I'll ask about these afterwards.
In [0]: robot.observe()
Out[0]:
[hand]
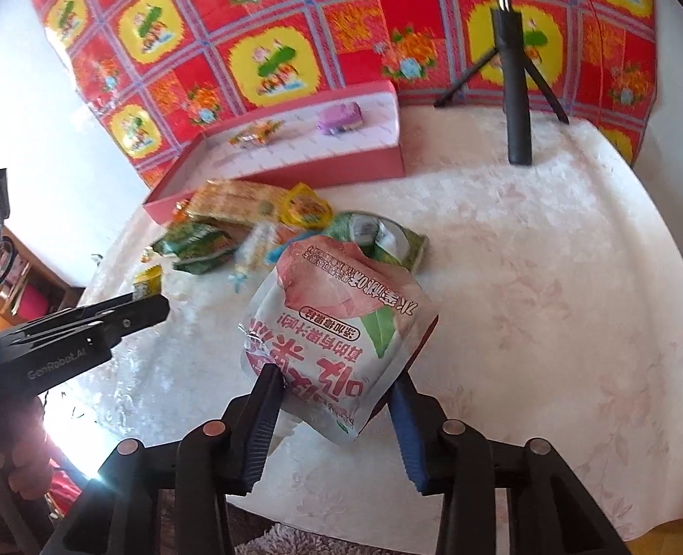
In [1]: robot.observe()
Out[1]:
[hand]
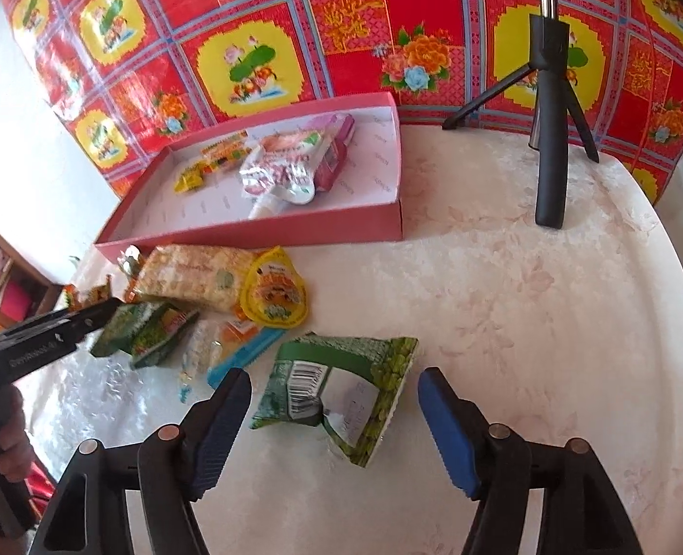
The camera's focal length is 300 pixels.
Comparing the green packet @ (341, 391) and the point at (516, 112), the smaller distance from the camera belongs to the green packet @ (341, 391).
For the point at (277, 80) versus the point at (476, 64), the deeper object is the point at (277, 80).
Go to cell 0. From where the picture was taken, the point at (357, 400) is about 4.0 inches away.
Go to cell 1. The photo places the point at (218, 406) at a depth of 3.2 inches.
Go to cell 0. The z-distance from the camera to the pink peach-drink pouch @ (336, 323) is 4.3 inches.
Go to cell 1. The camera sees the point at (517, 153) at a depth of 8.5 inches.
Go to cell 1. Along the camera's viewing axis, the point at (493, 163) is 8.3 inches out.
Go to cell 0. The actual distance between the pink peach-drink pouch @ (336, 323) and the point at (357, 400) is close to 1.2 inches.
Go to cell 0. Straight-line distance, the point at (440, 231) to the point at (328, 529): 7.3 inches.
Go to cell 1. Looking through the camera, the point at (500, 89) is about 7.1 inches away.
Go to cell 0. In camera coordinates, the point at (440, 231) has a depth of 7.4 inches.
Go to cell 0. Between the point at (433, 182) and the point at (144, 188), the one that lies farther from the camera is the point at (144, 188).
